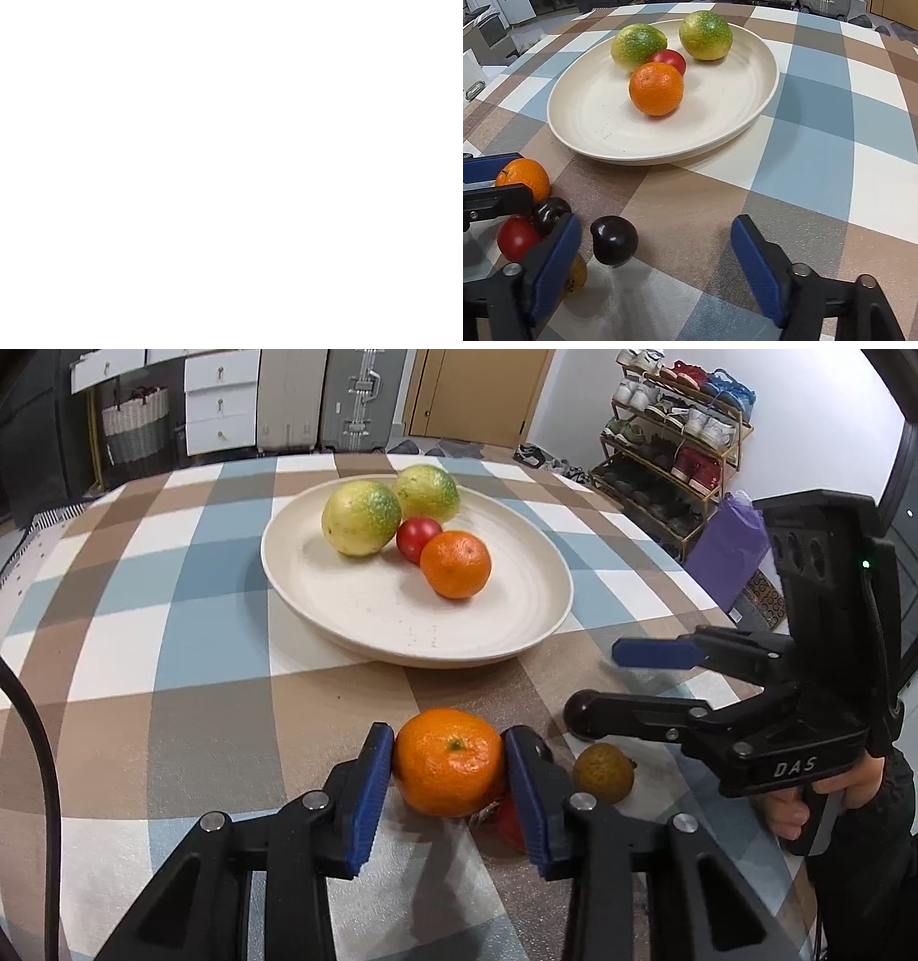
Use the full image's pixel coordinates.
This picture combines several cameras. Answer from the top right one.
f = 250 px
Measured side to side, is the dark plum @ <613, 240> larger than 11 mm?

yes

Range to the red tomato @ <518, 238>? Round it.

12 cm

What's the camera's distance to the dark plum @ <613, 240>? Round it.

13 cm

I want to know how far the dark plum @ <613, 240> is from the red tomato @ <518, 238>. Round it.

6 cm

